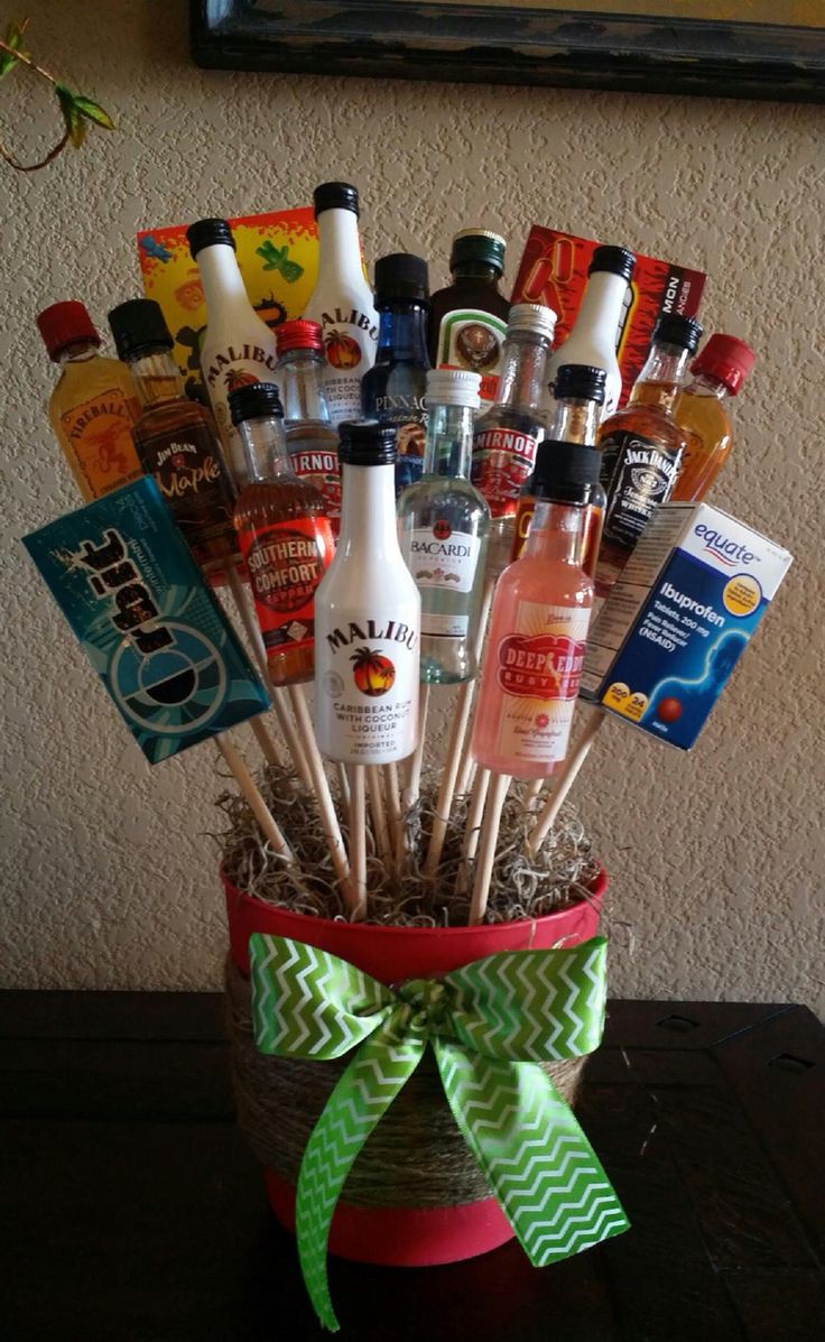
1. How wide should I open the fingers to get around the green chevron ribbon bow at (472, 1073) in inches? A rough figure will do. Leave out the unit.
6
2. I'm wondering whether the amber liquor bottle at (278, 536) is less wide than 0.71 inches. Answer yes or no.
no
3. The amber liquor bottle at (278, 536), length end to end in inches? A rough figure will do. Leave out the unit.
4
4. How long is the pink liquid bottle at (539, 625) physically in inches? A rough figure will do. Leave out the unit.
5
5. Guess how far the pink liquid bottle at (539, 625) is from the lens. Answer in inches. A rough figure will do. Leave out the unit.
20
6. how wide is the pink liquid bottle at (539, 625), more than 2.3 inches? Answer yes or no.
no
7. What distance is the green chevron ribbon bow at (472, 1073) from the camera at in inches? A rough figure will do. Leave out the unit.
20
